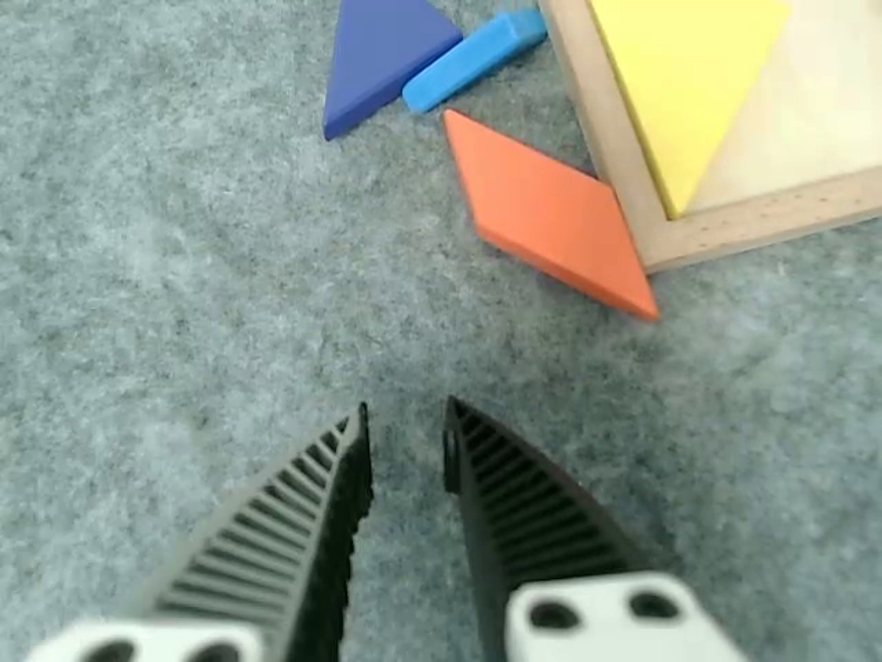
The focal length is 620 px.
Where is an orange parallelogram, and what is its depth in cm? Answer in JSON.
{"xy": [551, 218], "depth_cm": 15.5}
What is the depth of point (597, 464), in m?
0.147
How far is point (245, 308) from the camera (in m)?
0.163
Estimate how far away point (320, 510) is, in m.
0.097
